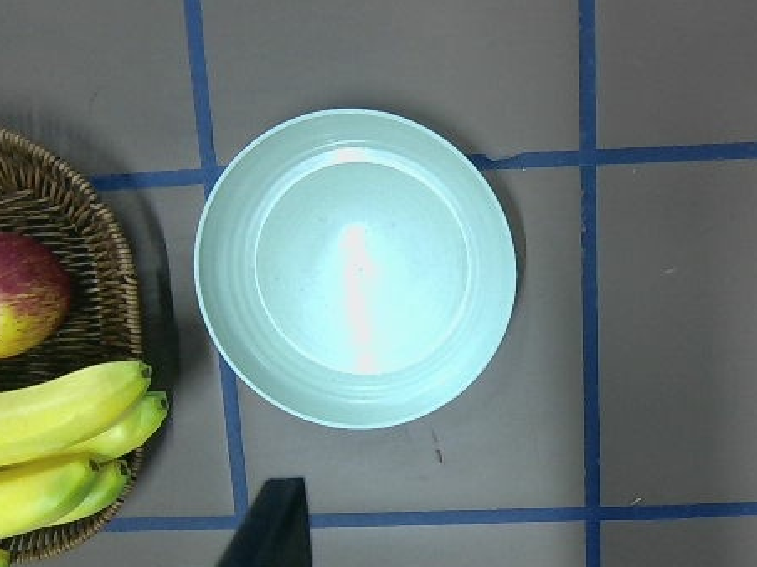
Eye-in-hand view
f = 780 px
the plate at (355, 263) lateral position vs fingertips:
10.1 centimetres left
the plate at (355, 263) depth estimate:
49.5 centimetres
